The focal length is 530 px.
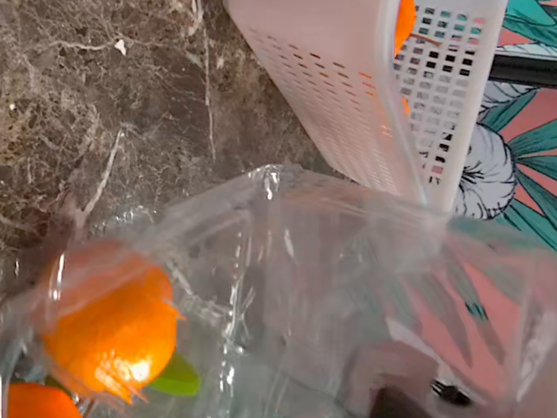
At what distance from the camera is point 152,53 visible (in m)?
0.269

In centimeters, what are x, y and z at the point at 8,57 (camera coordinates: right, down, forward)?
(-10.3, -5.4, 18.4)

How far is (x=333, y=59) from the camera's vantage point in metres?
0.294

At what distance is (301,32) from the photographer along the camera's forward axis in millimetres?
290

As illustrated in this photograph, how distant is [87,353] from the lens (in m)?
0.208

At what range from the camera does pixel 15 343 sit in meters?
0.221

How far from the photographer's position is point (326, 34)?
27.9cm

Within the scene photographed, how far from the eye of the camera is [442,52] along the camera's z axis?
58.1cm

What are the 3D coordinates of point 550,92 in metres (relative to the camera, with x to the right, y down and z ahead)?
(0.357, -0.162, 0.895)

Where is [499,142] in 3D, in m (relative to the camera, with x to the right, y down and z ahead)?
(0.294, -0.098, 0.903)

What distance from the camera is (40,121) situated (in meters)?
0.209

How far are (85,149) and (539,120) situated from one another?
2.586ft

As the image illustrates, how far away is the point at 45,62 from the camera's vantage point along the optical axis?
203 millimetres

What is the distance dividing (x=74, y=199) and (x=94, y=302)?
0.051 metres

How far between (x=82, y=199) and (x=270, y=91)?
0.673ft
